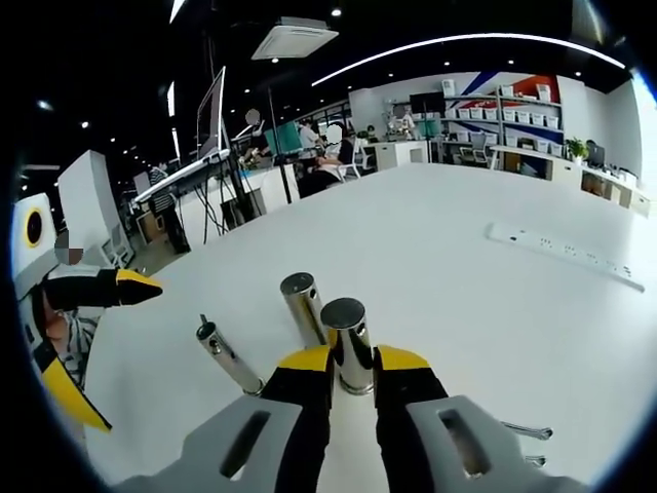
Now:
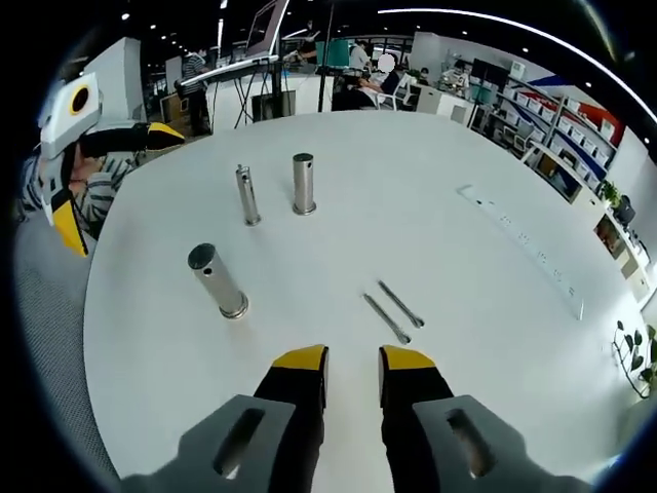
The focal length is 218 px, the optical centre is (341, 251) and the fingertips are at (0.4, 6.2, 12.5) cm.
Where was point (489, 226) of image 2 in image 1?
[531, 257]
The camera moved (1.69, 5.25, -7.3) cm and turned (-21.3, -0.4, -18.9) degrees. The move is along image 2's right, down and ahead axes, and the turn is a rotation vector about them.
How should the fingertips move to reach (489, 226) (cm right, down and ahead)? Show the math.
Same point in image 1: (531, 257)
Lens distortion: too large to triangulate
Depth by eye ~ 25.6 cm
Right of the camera ~ 20.8 cm
Down from the camera ~ -3.5 cm
Offset = (right, down, depth) - fingertips = (20.8, -3.5, 25.6) - (0.4, 6.2, 12.5) = (20.4, -9.7, 13.1) cm
Between the fingers? no
